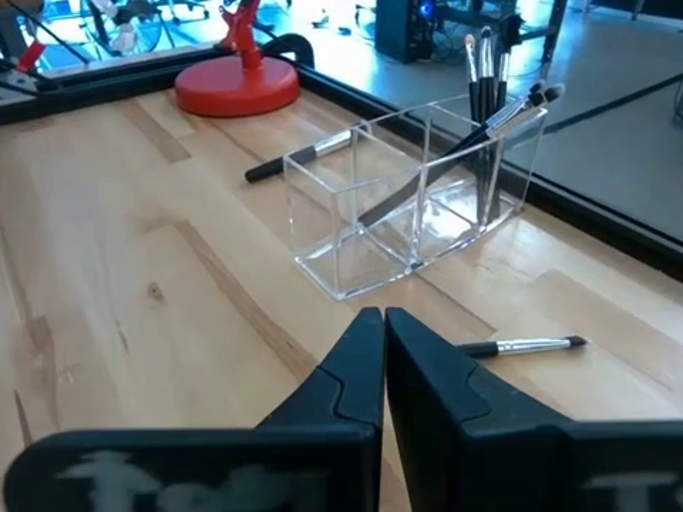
the depth at point column 353, row 408?
Options: 10.4 centimetres | 6.2 centimetres | 3.7 centimetres
Answer:
6.2 centimetres
In terms of distance from the camera, by what margin does point column 672, row 81 exceed point column 0, row 266?
Options: 467.7 centimetres | 266.9 centimetres
Answer:
266.9 centimetres
depth of point column 648, row 307
Options: 51.7 centimetres | 15.0 centimetres | 27.9 centimetres
Answer:
27.9 centimetres
